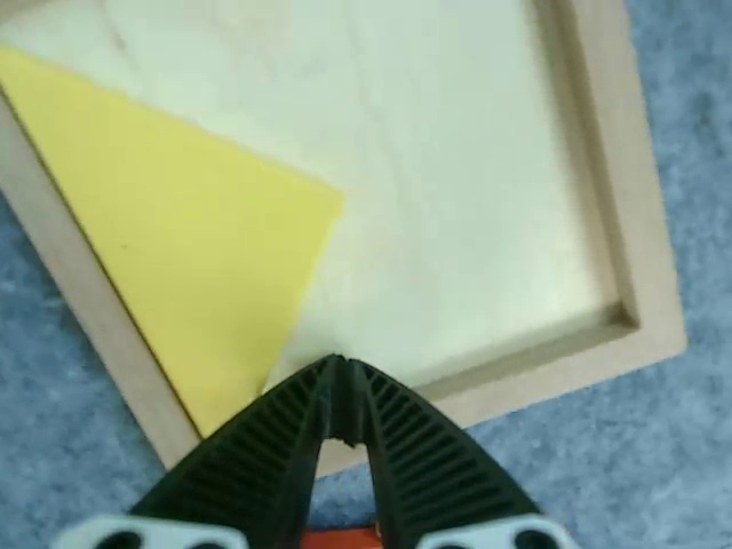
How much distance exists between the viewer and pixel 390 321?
0.115 meters

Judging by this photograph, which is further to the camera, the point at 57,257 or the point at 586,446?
the point at 586,446

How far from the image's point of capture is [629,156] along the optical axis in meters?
0.105

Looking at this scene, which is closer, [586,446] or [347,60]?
[347,60]

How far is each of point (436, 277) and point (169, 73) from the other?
0.066 meters

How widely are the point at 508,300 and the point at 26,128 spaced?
0.101 metres

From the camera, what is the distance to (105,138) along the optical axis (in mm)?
95

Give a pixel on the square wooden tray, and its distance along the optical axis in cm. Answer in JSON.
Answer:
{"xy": [641, 229], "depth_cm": 10.9}

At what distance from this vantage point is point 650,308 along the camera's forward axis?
113 millimetres

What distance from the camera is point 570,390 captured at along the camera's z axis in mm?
118

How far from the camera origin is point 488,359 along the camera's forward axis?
11.7cm

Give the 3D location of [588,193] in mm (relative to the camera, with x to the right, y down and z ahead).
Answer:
(44, -17, 109)

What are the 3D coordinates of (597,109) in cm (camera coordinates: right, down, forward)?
(4.2, -3.2, 10.0)

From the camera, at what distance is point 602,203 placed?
0.357ft

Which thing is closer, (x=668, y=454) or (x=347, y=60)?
(x=347, y=60)

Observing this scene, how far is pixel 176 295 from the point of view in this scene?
10.5 cm

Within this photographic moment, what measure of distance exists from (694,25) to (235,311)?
0.110 m

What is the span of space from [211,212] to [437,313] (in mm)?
53
